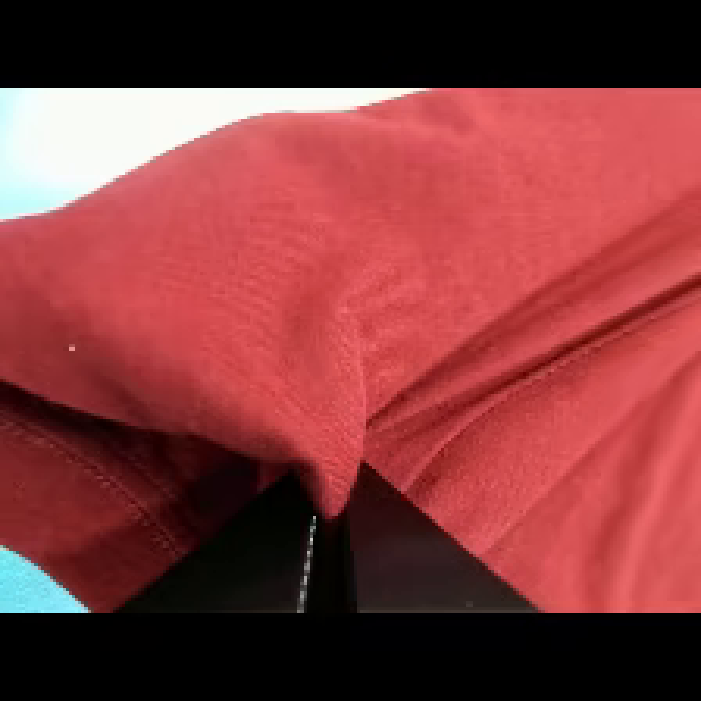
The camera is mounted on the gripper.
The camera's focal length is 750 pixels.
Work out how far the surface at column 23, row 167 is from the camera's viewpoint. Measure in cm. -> 18.1 cm.
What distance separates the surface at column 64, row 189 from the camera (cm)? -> 18.5 cm.
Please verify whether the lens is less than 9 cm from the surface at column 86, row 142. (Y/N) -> N.
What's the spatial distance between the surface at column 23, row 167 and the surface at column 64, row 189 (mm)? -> 10 mm.
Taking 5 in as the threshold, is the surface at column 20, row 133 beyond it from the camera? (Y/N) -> Y.
